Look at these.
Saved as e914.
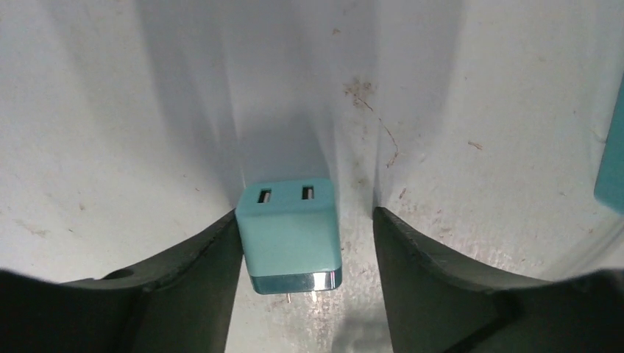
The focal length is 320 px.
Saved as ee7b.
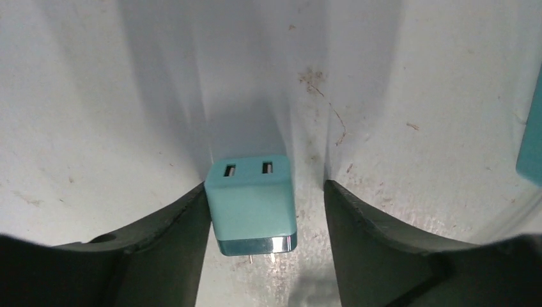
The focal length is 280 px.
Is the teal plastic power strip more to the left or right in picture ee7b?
right
